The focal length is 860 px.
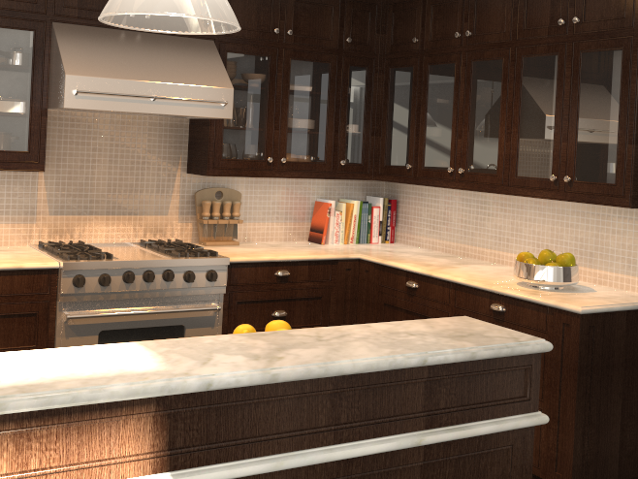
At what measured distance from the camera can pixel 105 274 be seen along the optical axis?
4.32 m

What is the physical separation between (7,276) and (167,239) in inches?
48.1

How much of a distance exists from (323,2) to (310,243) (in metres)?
1.54

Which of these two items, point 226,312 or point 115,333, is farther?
point 226,312

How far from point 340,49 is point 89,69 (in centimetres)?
172

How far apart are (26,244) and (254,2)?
191cm

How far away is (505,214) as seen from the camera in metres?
5.01

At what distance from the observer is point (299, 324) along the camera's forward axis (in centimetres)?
506

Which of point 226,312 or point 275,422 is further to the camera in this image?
point 226,312

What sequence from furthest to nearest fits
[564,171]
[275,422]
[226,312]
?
[226,312] > [564,171] > [275,422]

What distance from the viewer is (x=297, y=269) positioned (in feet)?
16.4

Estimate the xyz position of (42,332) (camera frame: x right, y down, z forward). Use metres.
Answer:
(-1.36, 0.45, 4.26)

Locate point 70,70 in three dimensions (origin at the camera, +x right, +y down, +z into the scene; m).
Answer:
(-1.24, -0.84, 4.18)

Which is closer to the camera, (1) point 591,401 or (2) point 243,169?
(1) point 591,401

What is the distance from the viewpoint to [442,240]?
18.0 feet

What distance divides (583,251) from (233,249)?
1.96m

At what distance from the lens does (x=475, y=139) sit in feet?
15.7

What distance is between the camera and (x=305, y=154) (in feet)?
17.4

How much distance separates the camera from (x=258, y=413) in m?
1.81

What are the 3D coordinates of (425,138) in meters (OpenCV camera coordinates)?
(0.64, -0.61, 5.15)

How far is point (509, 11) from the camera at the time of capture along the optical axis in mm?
4519

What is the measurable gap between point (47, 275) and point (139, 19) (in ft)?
8.27

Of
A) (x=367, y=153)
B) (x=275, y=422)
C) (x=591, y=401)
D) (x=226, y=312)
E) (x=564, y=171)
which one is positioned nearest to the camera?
(x=275, y=422)
